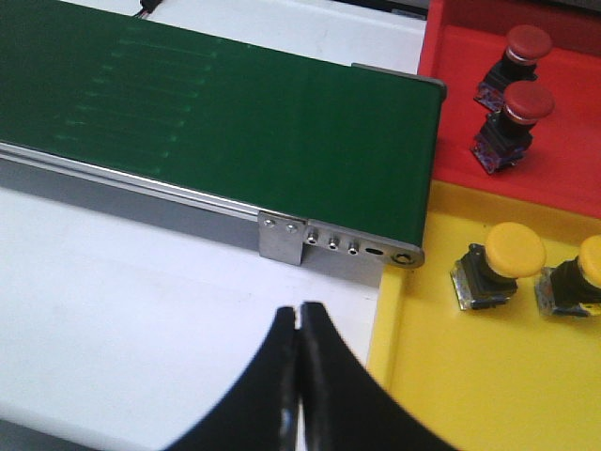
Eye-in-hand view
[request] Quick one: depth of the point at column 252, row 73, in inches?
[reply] Estimated at 14.5in.
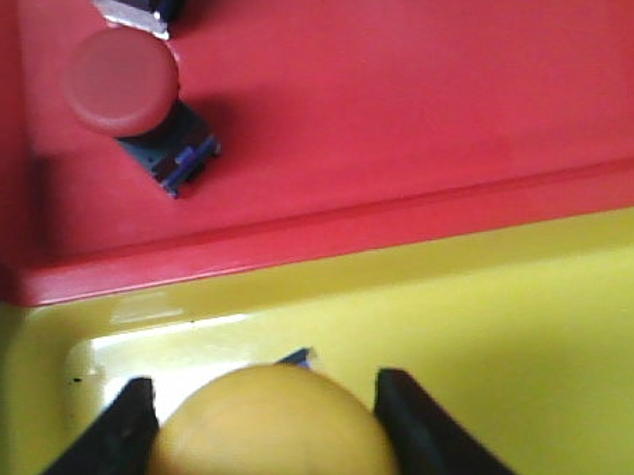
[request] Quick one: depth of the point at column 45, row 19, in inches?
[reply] Estimated at 12.2in.
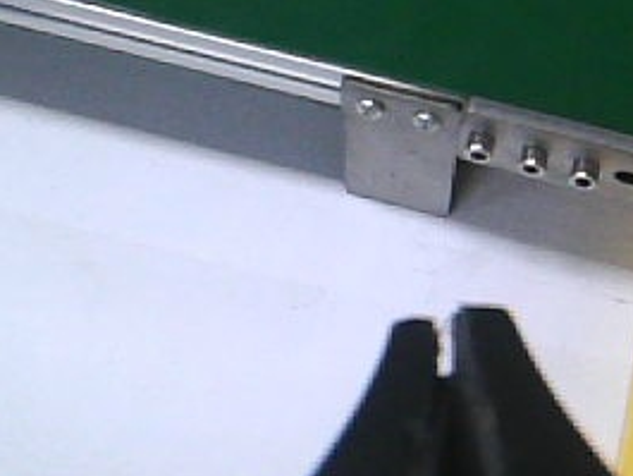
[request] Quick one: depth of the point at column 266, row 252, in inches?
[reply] Estimated at 14.3in.
